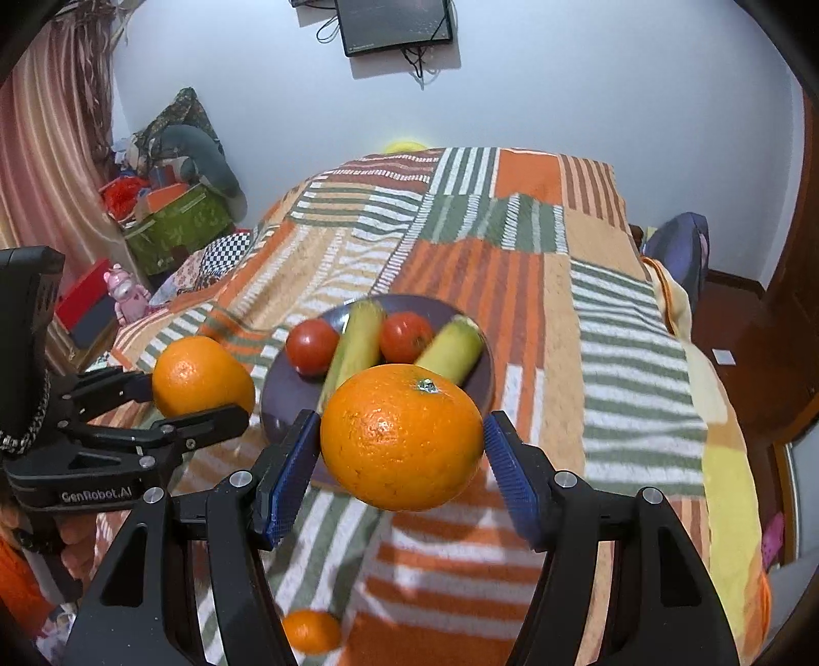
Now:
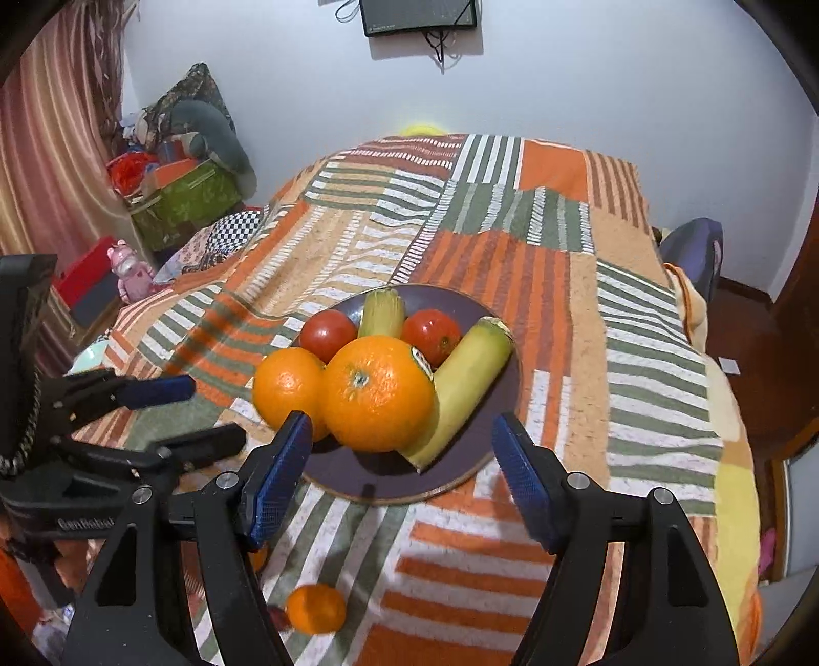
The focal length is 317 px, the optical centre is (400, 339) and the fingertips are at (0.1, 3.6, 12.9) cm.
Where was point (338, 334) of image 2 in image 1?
[321, 340]
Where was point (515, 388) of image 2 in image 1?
[488, 381]
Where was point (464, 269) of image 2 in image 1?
[440, 276]
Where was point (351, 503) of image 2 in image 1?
[335, 495]
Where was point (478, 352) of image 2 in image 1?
[451, 349]
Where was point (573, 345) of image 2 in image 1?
[547, 339]
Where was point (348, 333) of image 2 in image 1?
[330, 340]
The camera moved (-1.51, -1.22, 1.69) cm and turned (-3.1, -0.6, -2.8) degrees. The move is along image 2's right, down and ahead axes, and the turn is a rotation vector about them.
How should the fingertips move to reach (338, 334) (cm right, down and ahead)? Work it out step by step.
Same point in image 1: (321, 340)
Lens distortion: small
Corrected for the turn = (321, 340) rotated by (3.1, 0.6, 2.8) degrees = (325, 319)
Shift in y = 319 - 334 = -15 px
Pixels from centre = 319 - 339 = -20 px
Depth = (focal length × move down - pixels from centre × move ahead) / shift = (317 × (-1.22) - (-20) × 1.69) / (-15) = (-386.74 - (-33.8)) / (-15) = -352.94 / (-15) = 23.5 cm
Right of the camera = (x - centre x) × depth / focal length = (338 - 400) × 23.5 / 317 = -4.6 cm
Down from the camera = (y - centre y) × depth / focal length = (334 - 339) × 23.5 / 317 = -0.4 cm
Offset = (right, down, depth) - fingertips = (-4.6, -0.4, 23.5) - (0.1, 3.6, 12.9) = (-4.7, -4.0, 10.6) cm
Between the fingers? no
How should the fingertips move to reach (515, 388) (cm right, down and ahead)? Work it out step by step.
Same point in image 1: (488, 381)
Lens distortion: too large to triangulate
Estimated depth ≈ 20.8 cm
Right of the camera ≈ 8.0 cm
Down from the camera ≈ 3.4 cm
Offset = (right, down, depth) - fingertips = (8.0, 3.4, 20.8) - (0.1, 3.6, 12.9) = (7.9, -0.2, 7.9) cm
Between the fingers? no
